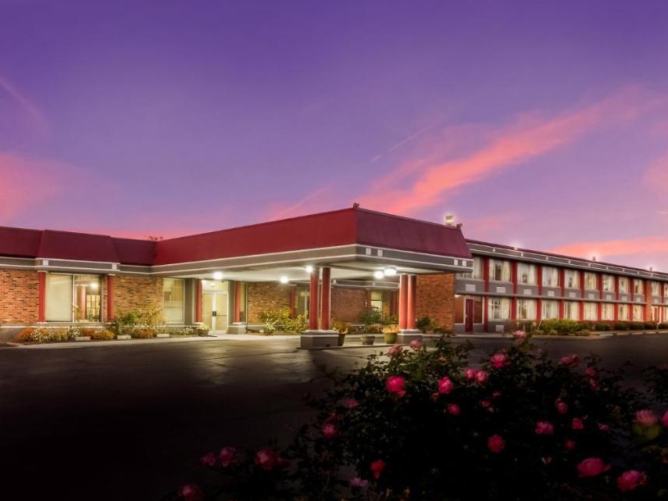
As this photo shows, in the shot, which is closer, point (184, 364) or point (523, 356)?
point (523, 356)

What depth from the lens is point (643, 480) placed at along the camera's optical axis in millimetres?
2556

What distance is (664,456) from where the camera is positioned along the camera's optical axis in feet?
7.85

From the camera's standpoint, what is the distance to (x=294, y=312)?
35.9 metres

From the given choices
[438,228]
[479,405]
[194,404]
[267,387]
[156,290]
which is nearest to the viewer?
[479,405]

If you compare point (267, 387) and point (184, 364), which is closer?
point (267, 387)

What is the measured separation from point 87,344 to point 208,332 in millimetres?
8979

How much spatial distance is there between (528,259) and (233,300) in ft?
91.4

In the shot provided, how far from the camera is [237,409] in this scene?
861 centimetres

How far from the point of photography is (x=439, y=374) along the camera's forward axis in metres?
4.05

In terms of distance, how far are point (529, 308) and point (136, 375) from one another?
4163 centimetres

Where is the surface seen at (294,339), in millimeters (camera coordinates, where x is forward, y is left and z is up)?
(28054, 2260, -5100)

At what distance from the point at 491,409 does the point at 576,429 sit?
2.65 feet

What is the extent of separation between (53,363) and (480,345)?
2007cm

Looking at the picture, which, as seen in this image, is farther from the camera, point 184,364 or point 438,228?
point 438,228

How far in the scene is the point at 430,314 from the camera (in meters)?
40.2

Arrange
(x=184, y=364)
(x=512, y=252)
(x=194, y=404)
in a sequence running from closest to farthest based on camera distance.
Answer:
(x=194, y=404), (x=184, y=364), (x=512, y=252)

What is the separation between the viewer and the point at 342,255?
20.0 metres

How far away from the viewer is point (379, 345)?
79.7ft

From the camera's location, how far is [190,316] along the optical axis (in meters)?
29.8

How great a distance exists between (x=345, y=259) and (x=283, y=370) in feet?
22.5

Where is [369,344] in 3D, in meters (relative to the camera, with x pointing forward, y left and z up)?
(24.52, -1.67, -4.62)

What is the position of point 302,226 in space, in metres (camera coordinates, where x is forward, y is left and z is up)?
(21.78, 1.41, 1.04)
